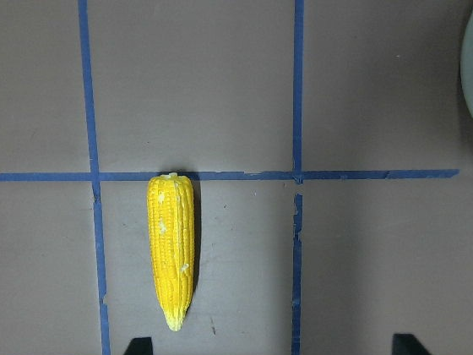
Operator: By how much, and which way, is the corn at x=170, y=194 off to the side of the gripper? Answer in centimeters. Number only. Count right as positive.
Robot: -8.6
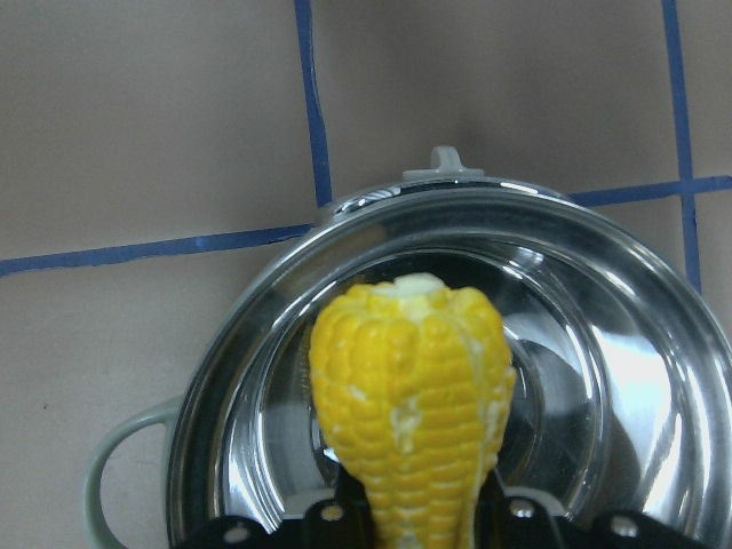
Operator: By how much, and which way, is the lid at x=621, y=420 off to the side of the gripper? Answer in centimeters. Number only. Use signs: + is right.
Robot: +10.6
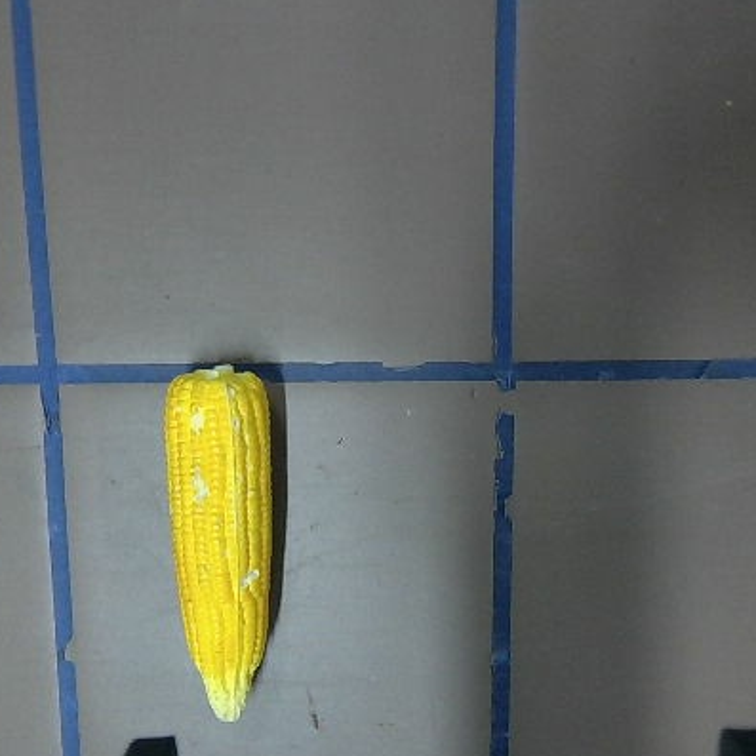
Operator: By how much, and which way, is the corn at x=218, y=410 off to the side of the gripper? Answer in centimeters. Number only. Use signs: + is right.
Robot: -8.6
